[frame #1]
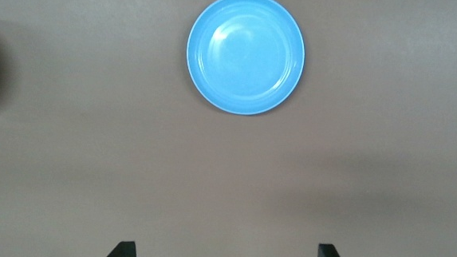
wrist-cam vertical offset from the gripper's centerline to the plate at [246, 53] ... up 16.1 cm
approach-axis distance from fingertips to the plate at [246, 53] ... 39.3 cm
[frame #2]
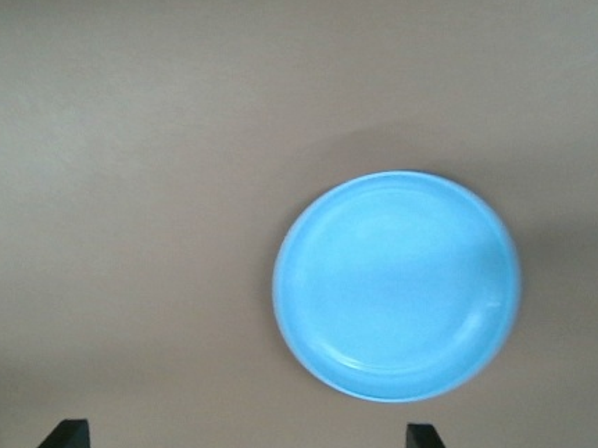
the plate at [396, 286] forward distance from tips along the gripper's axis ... 29.6 cm
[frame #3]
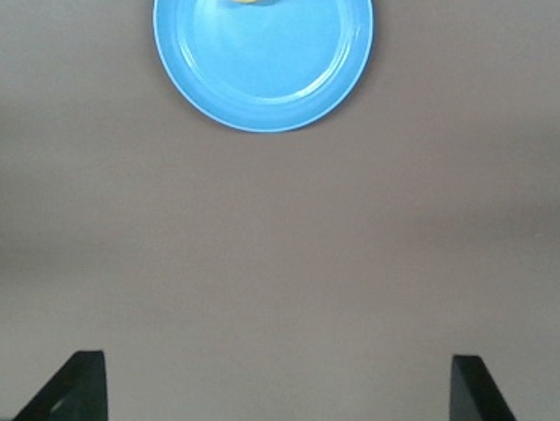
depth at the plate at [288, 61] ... 55.3 cm
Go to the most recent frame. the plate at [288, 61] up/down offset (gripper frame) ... up 10.1 cm
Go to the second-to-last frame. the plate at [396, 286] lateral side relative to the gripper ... right
